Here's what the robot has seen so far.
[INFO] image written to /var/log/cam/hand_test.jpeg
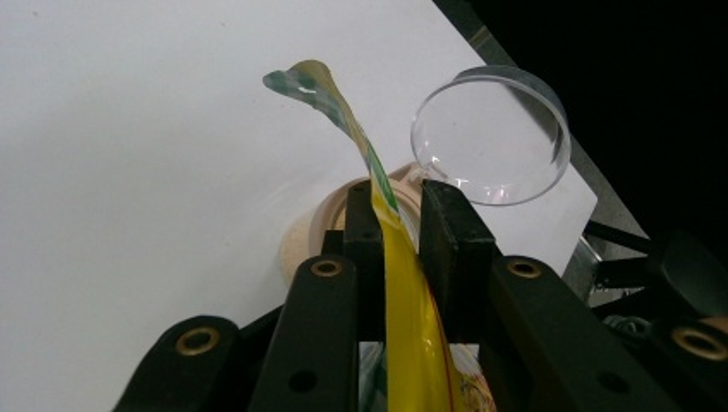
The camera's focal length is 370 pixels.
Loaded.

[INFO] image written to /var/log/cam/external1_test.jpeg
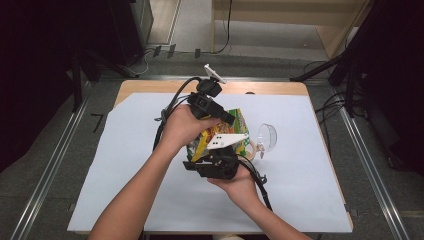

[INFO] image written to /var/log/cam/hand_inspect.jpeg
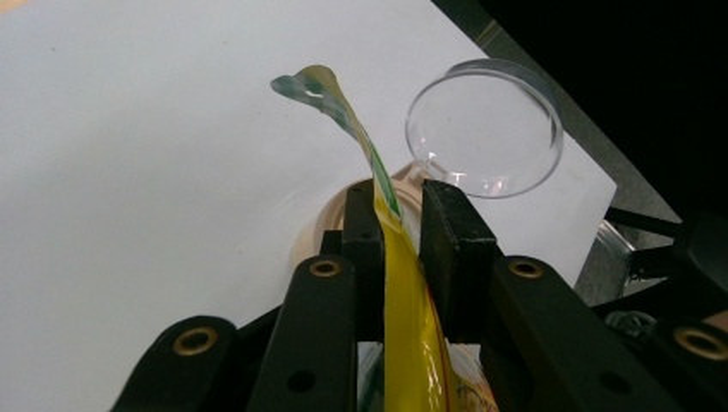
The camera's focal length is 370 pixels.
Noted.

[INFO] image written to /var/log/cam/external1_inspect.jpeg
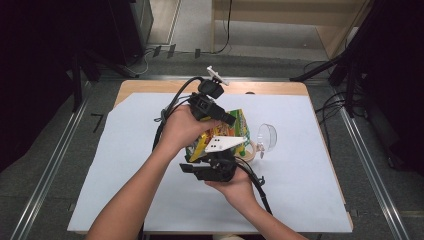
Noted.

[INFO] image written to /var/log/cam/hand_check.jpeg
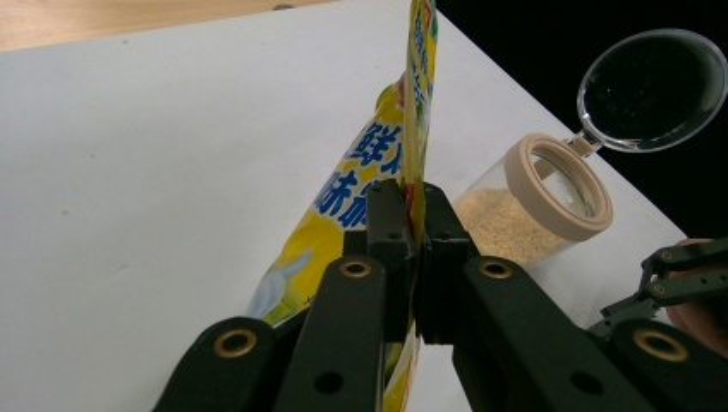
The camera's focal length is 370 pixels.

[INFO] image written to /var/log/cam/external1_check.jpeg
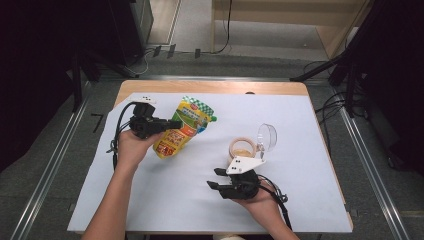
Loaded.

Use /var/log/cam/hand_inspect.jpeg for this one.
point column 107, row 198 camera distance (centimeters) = 25
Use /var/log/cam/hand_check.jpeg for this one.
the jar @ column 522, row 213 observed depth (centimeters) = 24
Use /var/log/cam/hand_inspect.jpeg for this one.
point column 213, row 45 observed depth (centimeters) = 31
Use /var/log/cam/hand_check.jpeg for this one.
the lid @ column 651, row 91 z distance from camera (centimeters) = 25
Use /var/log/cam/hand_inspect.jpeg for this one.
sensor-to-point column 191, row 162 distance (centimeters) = 28
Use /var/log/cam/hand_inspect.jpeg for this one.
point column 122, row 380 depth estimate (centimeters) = 23
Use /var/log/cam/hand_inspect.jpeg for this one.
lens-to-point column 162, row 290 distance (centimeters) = 25
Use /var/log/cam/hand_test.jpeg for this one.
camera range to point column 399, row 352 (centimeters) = 7
